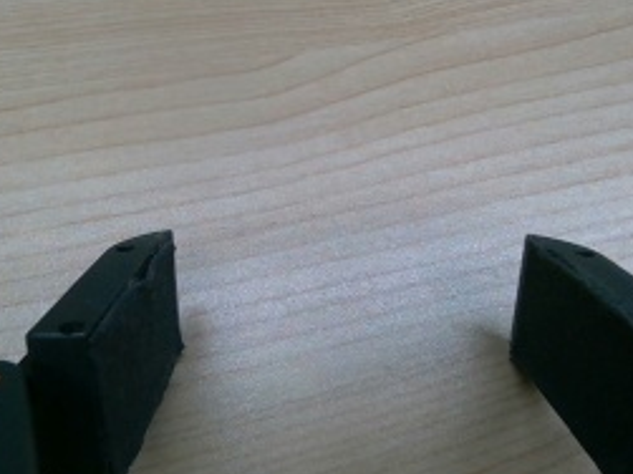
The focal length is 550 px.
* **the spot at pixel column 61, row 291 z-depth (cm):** 11.1
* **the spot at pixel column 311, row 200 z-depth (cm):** 12.4
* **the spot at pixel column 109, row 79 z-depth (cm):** 14.0
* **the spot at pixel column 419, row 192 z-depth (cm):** 12.6
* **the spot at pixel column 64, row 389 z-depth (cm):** 6.4
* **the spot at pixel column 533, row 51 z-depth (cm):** 15.1
